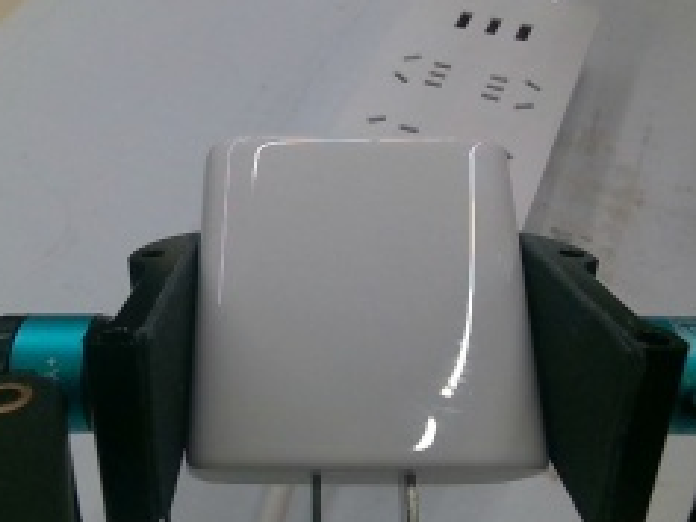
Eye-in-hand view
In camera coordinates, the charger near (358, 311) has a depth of 9.6 centimetres.
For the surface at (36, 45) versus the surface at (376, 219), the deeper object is the surface at (36, 45).
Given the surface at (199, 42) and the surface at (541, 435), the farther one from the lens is the surface at (199, 42).
